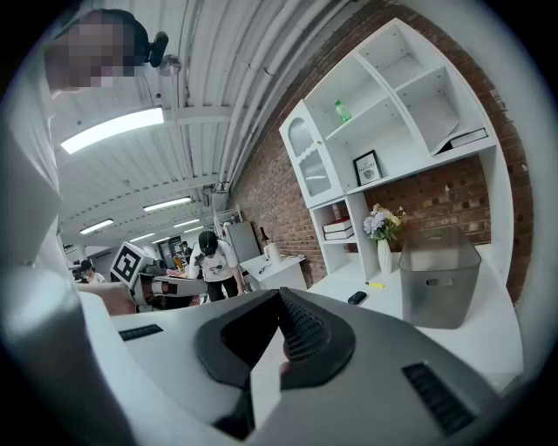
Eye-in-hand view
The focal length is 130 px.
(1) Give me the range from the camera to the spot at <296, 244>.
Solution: 170 cm
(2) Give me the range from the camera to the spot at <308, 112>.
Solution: 63 cm
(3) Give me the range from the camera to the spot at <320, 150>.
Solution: 66 cm
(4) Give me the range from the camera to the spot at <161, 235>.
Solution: 346 cm
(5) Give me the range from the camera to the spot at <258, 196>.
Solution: 225 cm
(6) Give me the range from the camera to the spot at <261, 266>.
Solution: 172 cm
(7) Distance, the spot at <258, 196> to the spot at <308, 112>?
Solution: 172 cm
